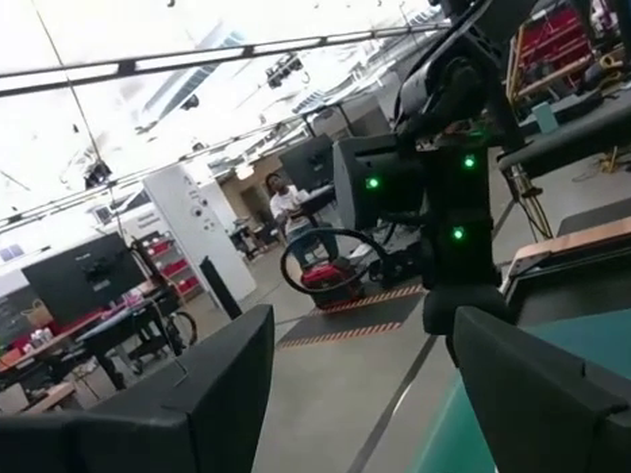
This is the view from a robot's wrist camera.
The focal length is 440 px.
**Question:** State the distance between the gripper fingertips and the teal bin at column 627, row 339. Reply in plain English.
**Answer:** The separation between the fingertips and the teal bin measures 39.7 cm.

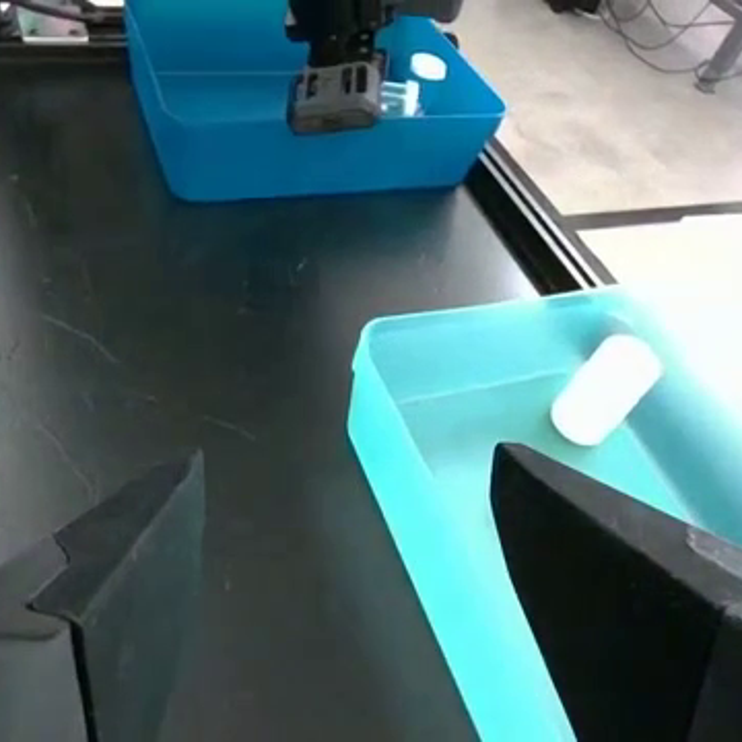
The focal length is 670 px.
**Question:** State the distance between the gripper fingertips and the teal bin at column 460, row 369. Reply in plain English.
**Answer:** The separation between the fingertips and the teal bin at column 460, row 369 measures 28.2 cm.

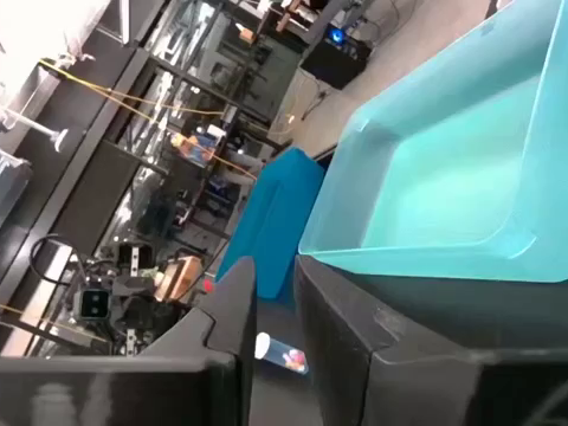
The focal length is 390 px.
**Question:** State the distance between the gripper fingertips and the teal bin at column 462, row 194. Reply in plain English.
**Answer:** The separation between the fingertips and the teal bin measures 27.0 cm.

